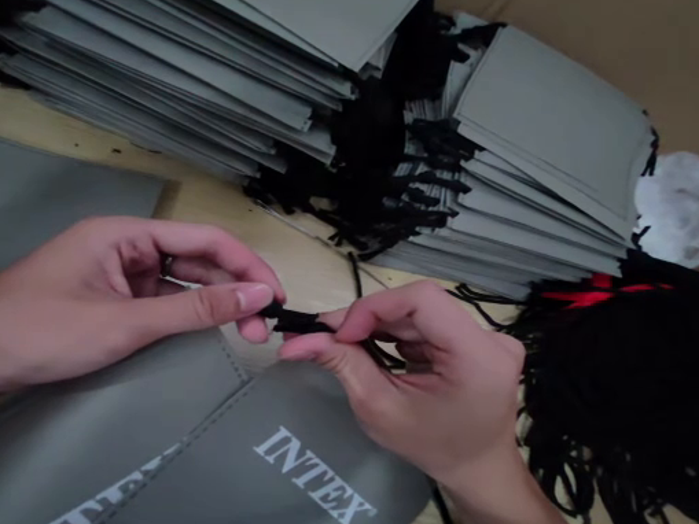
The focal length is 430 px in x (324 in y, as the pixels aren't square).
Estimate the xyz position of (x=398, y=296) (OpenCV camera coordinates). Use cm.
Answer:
(1.8, 1.9, 17.1)

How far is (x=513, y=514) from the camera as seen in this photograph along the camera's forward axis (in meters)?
0.20

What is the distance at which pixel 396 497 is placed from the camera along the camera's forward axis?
0.760 ft

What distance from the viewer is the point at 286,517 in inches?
7.99

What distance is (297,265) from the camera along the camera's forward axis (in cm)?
32.4

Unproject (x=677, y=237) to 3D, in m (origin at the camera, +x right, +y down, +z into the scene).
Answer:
(0.360, -0.031, 0.543)

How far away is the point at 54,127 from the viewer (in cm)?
29.3

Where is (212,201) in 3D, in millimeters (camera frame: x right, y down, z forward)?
(-103, -60, 320)

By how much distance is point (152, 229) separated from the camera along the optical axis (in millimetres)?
168

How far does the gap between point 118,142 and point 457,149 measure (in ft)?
0.80

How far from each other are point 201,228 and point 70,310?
0.07 meters

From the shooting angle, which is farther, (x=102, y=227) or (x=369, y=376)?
(x=369, y=376)

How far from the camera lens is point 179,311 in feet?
0.49

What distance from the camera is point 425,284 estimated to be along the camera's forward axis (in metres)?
0.17

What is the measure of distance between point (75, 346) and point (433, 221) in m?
0.26

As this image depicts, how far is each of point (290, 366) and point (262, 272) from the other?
0.06 metres

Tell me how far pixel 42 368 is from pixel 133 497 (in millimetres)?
80

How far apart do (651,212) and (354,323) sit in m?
0.49

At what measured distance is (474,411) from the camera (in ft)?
0.55
